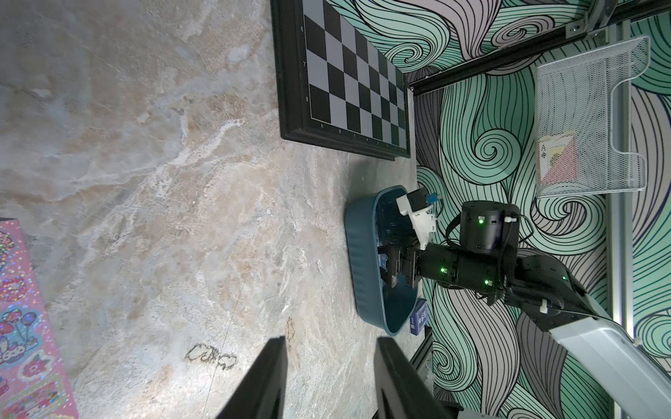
### Pixel <236, 220> is how far from the camera (millimeters)? Format: JSON
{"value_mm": 261}

### Depth of pixel <427, 401> from the viewer (millimeters)? Format: JSON
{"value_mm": 61}

### Could you figure out which of pixel <202, 30> and pixel <390, 313> is farther away? Format: JSON
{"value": "pixel <390, 313>"}

### Along the viewing direction, how far away is pixel <594, 24> (millimeters)? Format: JSON
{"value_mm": 484}

